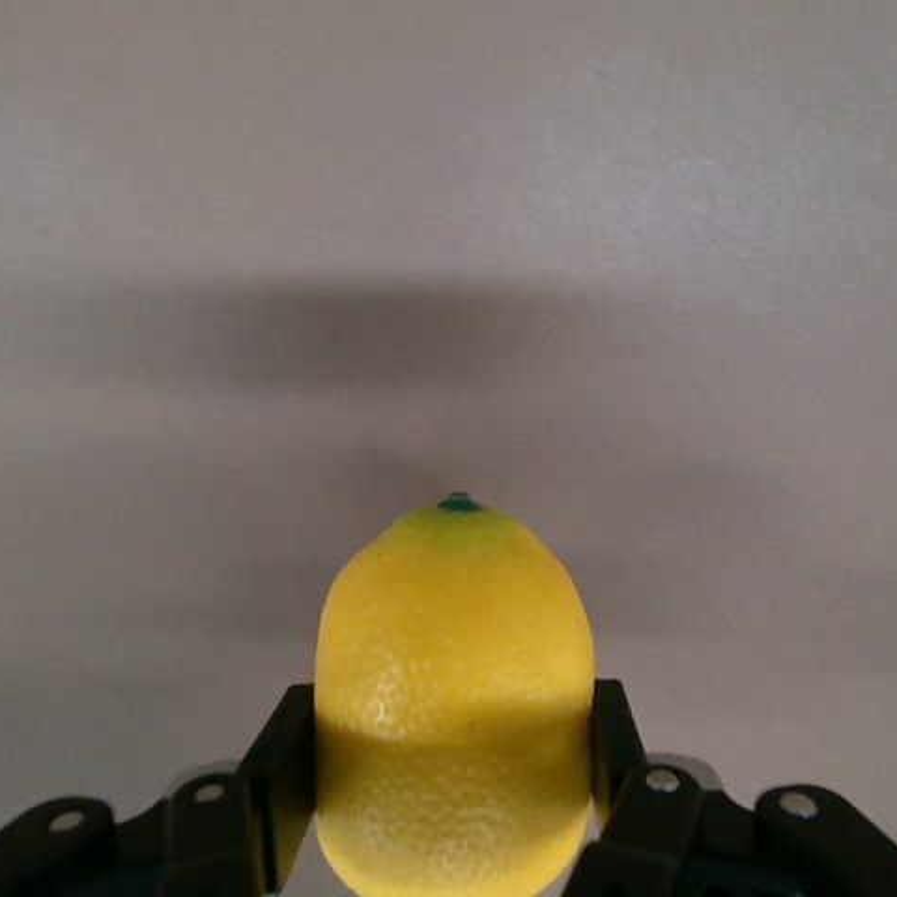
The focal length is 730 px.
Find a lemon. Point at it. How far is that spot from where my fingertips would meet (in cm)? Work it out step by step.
Where the fingertips would meet: at (454, 714), depth ≈ 16.4 cm
Lemon: at (453, 658), depth ≈ 12.4 cm
Forward = object depth - fingertip depth = 12.4 - 16.4 = -4.0 cm
Right of the fingertips ≈ 0.2 cm
Down from the fingertips ≈ -2.4 cm
Straight-line distance = √(forward² + right² + down²) = √((-4.0)² + 0.2² + (-2.4)²) = 4.7 cm
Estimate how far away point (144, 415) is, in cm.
22.5
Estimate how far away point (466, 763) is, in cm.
12.2
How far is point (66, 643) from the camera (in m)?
0.25
